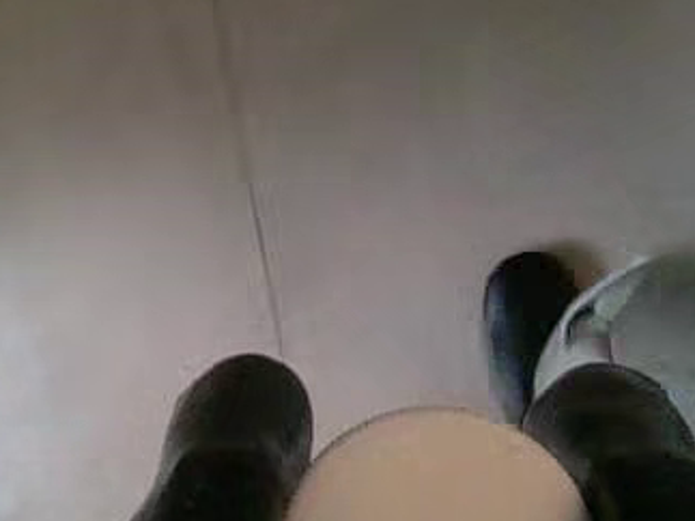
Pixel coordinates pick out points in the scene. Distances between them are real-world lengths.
As the crow flies, the spot at pixel [517, 371] to the spot at pixel [644, 472] is 0.574 m.
Of the spot at pixel [545, 405] and the spot at pixel [528, 246], nearest the camera position is the spot at pixel [545, 405].
By my estimate, the spot at pixel [674, 162] is 0.610 m from the camera.
